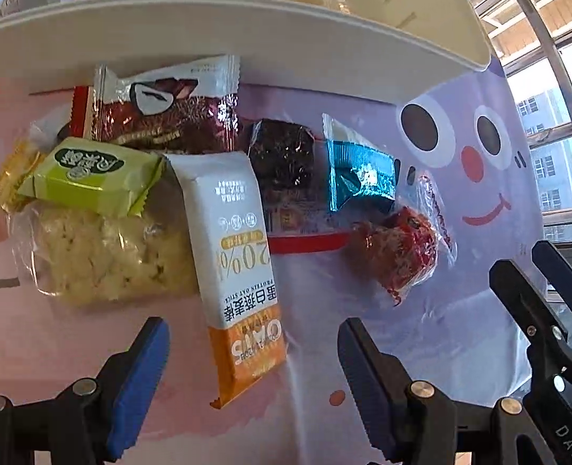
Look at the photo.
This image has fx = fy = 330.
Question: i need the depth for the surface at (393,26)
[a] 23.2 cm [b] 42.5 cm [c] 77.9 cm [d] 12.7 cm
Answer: [a] 23.2 cm

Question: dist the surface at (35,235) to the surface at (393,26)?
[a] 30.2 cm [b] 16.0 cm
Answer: [a] 30.2 cm

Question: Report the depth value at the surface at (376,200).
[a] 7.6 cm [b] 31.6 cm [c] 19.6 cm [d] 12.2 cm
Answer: [c] 19.6 cm

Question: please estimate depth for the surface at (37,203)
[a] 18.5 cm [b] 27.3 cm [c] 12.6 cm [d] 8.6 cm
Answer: [c] 12.6 cm

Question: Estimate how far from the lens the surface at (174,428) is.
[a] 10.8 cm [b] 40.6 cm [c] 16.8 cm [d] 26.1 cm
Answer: [c] 16.8 cm

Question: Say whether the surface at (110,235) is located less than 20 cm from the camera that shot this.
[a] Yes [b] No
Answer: [a] Yes

